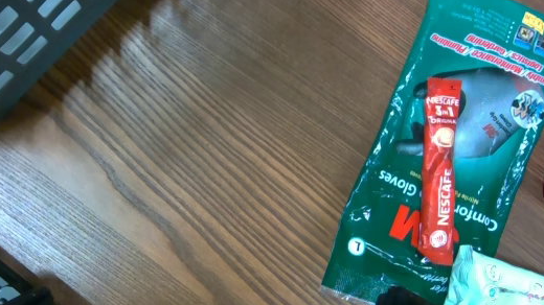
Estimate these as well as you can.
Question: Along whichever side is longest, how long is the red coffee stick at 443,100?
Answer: 15.4 cm

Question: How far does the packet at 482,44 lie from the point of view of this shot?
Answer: 28.6 cm

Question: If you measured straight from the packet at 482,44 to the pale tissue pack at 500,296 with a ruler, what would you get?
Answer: 20.9 cm

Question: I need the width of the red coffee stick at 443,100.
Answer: 2.3 cm

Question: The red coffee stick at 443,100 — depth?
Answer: 28.2 cm

